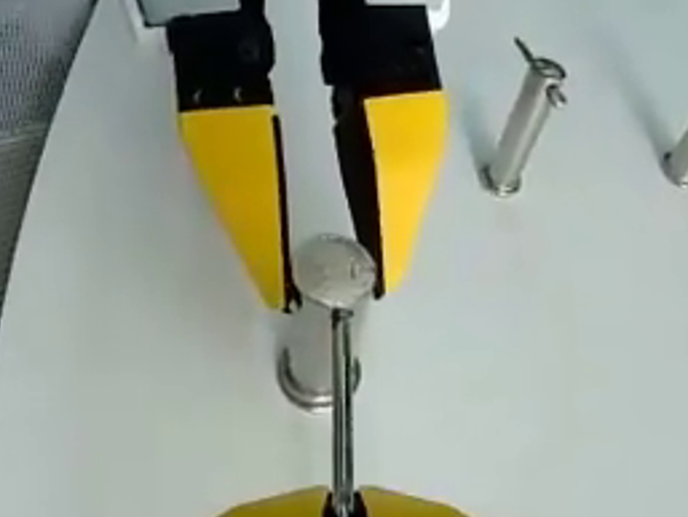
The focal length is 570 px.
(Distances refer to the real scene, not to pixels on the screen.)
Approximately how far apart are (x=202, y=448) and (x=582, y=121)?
9.36 inches

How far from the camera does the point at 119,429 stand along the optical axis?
164 mm

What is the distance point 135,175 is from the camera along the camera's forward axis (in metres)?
0.222

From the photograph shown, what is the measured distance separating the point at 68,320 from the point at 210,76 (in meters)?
0.114

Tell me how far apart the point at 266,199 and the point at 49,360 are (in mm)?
110

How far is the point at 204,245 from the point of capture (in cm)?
20.6

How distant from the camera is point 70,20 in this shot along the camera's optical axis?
28.4cm

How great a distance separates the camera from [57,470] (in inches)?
6.02

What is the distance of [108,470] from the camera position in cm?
15.6

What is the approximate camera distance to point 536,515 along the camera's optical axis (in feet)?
0.533

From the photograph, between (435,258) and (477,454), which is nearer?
(477,454)

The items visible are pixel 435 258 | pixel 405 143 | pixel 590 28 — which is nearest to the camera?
pixel 405 143

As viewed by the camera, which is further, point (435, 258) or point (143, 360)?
point (435, 258)

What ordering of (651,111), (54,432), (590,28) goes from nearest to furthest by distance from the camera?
(54,432) → (651,111) → (590,28)

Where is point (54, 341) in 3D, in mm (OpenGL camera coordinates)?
(-99, -29, -177)

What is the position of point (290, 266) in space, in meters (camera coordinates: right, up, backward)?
(-0.012, -0.002, -0.128)

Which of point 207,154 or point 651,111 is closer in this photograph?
point 207,154

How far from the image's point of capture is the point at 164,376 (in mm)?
176

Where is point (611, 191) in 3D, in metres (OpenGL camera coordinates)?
(0.127, 0.031, -0.247)

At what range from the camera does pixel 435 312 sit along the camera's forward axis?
0.201 meters

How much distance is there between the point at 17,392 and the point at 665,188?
0.296m

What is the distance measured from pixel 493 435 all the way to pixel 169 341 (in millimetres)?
112

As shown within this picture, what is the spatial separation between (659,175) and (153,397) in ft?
0.834
